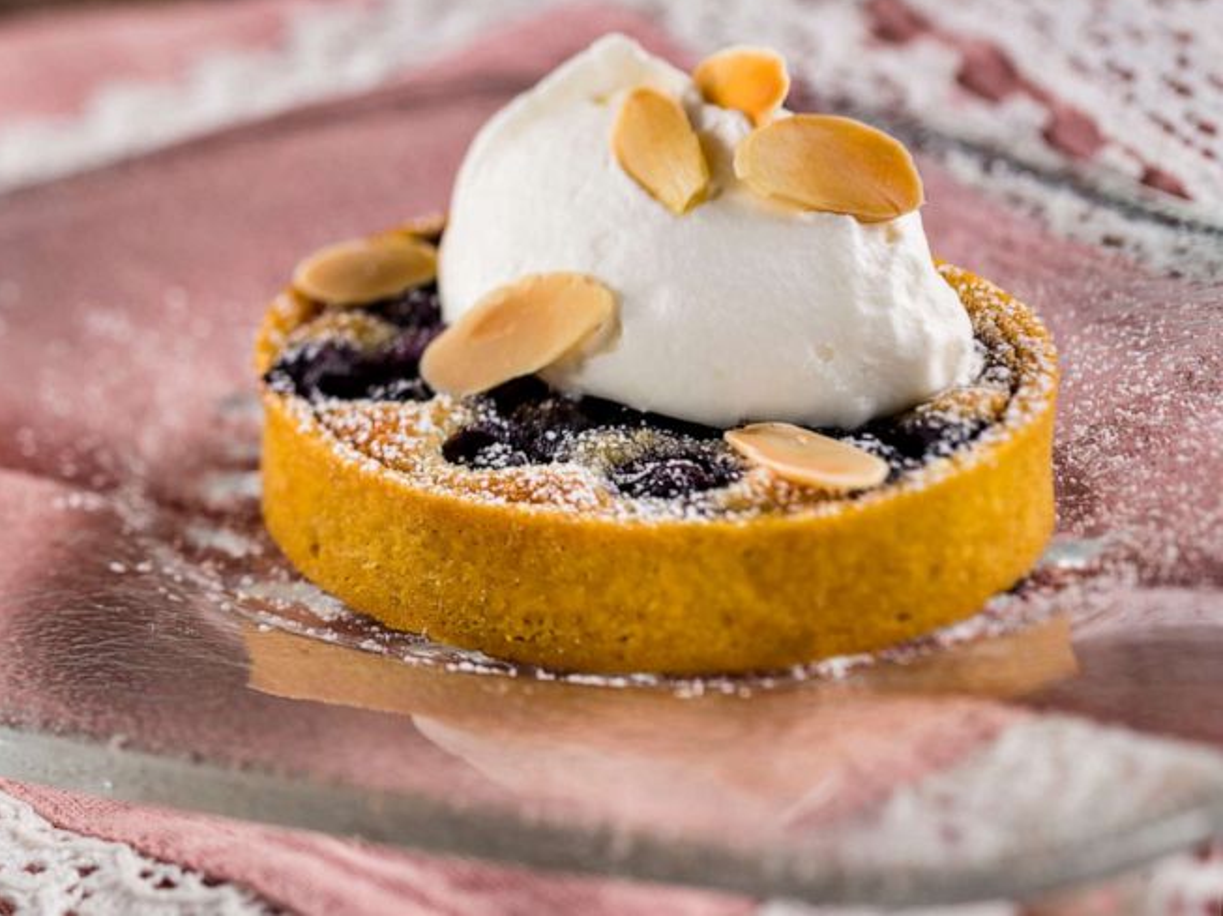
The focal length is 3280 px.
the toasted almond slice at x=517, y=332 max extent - 2.1 centimeters.
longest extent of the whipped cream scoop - 5.6 centimeters.
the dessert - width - 8.0 centimeters.
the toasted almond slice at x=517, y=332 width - 0.9 centimeters.
